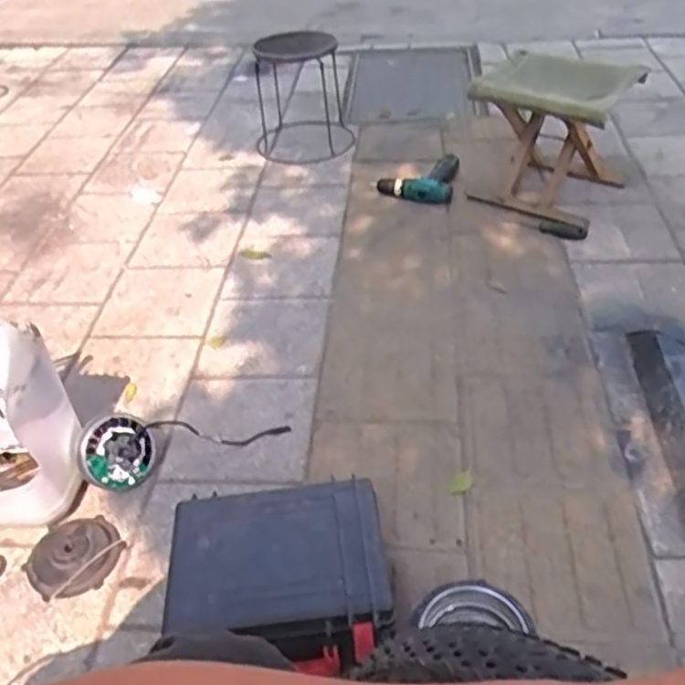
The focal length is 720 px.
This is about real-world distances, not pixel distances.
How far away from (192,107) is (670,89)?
1.42m

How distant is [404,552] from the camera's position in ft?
3.36

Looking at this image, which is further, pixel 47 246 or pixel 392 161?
pixel 392 161

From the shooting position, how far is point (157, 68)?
2.48m

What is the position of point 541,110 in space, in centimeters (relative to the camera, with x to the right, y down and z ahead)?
(42.9, -50.0, 155.2)

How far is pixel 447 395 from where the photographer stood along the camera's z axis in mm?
1250

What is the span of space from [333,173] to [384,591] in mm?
1270

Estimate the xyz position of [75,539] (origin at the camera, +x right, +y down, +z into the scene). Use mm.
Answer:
(-390, 287, 1049)

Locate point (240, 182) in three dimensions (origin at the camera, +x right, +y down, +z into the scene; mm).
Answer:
(-264, -416, 1866)

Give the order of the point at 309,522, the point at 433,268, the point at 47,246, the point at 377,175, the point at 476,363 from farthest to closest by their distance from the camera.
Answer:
the point at 377,175 → the point at 47,246 → the point at 433,268 → the point at 476,363 → the point at 309,522

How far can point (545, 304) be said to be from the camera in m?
1.41

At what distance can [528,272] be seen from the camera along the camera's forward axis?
1.50 m

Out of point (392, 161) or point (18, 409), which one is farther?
point (392, 161)

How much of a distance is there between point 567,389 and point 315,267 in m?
0.60

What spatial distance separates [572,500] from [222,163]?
1.32 metres

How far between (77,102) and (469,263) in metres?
1.52

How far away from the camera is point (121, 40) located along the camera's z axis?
262.7cm

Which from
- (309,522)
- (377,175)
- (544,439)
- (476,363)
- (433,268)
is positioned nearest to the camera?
(309,522)

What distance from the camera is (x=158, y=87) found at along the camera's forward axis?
2.34m

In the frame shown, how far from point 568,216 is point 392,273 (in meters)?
0.45

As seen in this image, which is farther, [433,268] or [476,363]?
[433,268]

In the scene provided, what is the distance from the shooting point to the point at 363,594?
83.1 centimetres

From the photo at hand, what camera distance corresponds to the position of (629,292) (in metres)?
1.41
